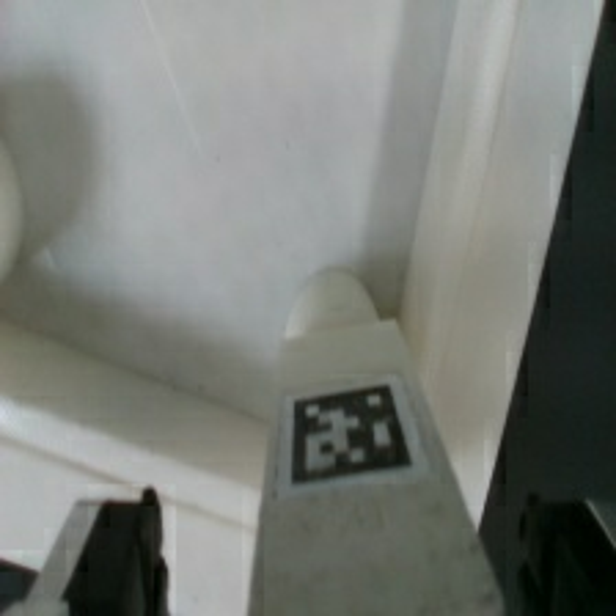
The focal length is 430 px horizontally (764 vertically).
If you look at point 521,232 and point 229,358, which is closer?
point 521,232

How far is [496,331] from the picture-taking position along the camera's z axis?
11.8 cm

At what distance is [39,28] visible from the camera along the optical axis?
0.125m

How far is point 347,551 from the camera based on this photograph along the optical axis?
63 mm

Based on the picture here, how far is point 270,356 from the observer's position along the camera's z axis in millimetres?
144

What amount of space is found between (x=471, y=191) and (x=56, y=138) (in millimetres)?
119

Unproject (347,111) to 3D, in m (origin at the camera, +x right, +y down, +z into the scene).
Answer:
(0.011, -0.033, 0.133)

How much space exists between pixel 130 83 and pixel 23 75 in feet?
0.100

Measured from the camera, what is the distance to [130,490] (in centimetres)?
12.2

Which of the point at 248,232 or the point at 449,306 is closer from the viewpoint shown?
the point at 449,306

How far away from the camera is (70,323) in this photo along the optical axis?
0.456 ft

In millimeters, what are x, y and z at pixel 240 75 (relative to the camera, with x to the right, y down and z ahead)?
(-21, -38, 129)

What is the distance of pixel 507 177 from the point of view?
0.366 ft

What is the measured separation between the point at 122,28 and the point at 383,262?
0.288ft

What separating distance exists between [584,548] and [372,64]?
0.090 meters

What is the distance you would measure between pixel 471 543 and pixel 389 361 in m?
0.040

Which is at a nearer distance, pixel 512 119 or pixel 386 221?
pixel 512 119

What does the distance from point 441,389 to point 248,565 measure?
6.2 centimetres

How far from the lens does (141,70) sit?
12.8cm

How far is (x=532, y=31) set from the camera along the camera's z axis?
0.106 m

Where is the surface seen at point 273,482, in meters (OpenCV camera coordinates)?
(-0.007, 0.017, 0.074)
